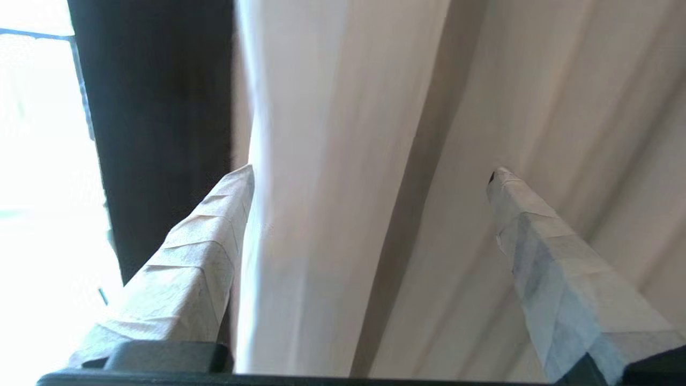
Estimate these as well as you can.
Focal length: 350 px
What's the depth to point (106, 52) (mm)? Roughly 299 millimetres.
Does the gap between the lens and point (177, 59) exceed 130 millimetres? Yes
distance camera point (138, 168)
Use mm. Close to 356 millimetres.
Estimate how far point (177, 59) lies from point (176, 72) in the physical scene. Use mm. Around 12 millimetres.
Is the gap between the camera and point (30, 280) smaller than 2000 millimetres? Yes
